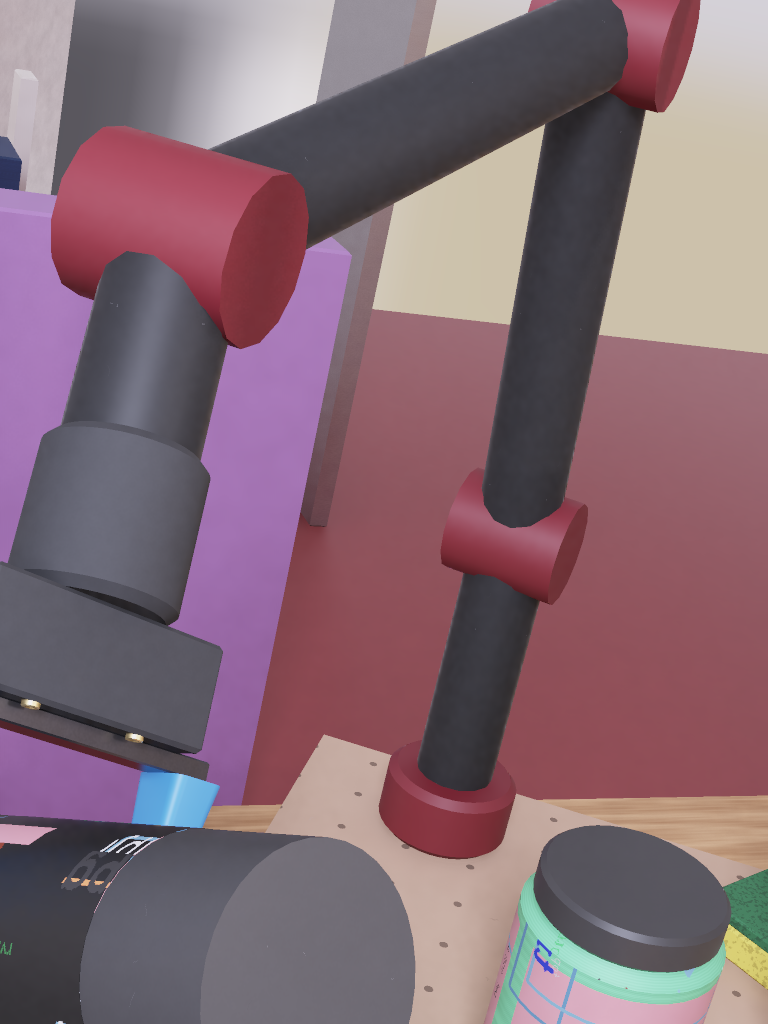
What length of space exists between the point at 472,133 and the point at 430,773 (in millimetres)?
379

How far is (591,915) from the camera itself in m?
0.546

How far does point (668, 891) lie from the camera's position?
0.570 meters

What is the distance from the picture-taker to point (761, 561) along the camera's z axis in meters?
3.855

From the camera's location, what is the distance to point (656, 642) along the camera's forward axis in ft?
10.702

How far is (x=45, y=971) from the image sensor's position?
1.085 ft

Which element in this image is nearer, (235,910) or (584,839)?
(235,910)

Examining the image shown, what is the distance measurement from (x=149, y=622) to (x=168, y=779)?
0.046 m

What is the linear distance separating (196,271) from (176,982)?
207mm

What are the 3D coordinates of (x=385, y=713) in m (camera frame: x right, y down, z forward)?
(0.003, 0.358, 2.733)

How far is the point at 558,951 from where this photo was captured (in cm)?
55.4

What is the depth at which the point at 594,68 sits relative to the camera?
58.8 cm

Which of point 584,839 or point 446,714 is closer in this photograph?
point 584,839

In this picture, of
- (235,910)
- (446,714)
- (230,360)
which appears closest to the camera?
(235,910)

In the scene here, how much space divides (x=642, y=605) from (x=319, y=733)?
1.077 m

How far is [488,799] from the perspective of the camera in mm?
796

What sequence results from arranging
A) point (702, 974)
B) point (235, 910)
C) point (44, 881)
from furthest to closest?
point (702, 974) → point (44, 881) → point (235, 910)

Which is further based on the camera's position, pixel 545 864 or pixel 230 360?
pixel 230 360

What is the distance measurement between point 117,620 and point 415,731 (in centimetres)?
231.4

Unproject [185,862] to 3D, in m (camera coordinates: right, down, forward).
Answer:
(-0.041, 0.073, 0.321)

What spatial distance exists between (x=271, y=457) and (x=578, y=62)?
1.419 m

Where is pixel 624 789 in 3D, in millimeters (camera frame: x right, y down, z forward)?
(415, 479, 2658)

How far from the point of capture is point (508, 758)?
2675mm
